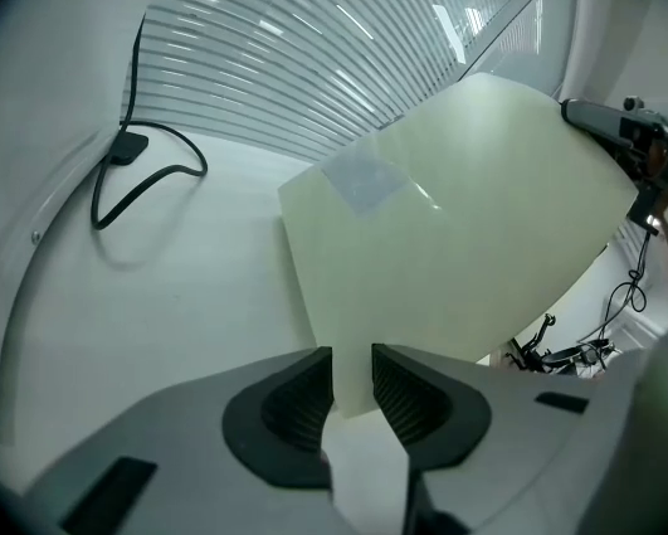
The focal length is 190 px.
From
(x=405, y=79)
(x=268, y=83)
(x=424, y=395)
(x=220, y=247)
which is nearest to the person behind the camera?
(x=424, y=395)

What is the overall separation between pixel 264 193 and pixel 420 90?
1.796 ft

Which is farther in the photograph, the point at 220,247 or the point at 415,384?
the point at 220,247

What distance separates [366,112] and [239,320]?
533mm

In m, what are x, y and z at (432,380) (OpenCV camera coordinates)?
(0.038, 0.046, 0.065)

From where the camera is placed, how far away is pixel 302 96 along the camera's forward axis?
0.30m

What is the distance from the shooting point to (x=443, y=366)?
0.07m

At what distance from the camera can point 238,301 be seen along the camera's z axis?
0.15 meters

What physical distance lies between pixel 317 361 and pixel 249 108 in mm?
417

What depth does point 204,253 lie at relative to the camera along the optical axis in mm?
157

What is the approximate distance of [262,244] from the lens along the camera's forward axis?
20.3cm

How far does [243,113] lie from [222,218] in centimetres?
25.3

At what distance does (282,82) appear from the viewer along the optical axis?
0.26 metres

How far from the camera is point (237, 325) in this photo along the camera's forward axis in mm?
140

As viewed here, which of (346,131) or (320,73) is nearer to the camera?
(320,73)

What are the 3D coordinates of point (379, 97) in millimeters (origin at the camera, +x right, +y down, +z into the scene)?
(110, -434, 368)

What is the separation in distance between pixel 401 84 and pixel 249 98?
0.39 meters

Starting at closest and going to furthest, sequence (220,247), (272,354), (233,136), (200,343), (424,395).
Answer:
(424,395) < (200,343) < (272,354) < (220,247) < (233,136)

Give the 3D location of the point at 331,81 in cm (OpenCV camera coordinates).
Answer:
(-1.3, -38.9, 29.3)

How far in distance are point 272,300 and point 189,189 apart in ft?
0.54

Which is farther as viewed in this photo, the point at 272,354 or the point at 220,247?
the point at 220,247

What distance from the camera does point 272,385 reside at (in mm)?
68

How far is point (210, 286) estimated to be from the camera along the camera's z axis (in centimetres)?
14.5
